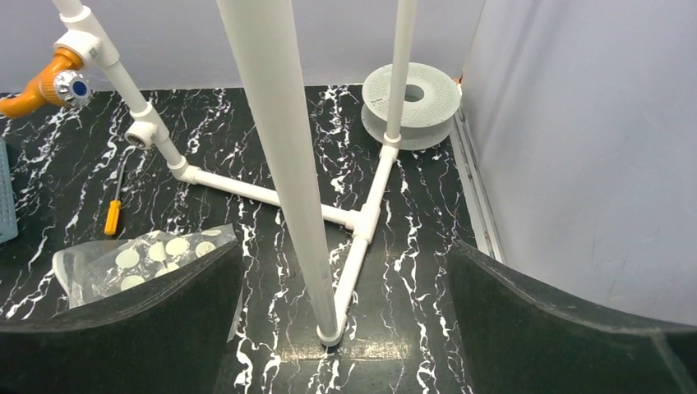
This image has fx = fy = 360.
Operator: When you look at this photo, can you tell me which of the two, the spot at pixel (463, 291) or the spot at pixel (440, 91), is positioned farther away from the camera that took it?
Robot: spot at pixel (440, 91)
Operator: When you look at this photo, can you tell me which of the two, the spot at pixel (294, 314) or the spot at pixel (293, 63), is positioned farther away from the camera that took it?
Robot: spot at pixel (294, 314)
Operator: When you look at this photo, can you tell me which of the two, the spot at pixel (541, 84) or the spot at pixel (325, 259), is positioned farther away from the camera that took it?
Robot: spot at pixel (541, 84)
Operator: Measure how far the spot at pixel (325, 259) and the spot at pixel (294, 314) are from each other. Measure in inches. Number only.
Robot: 11.6
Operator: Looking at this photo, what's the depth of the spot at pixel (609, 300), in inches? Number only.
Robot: 15.0
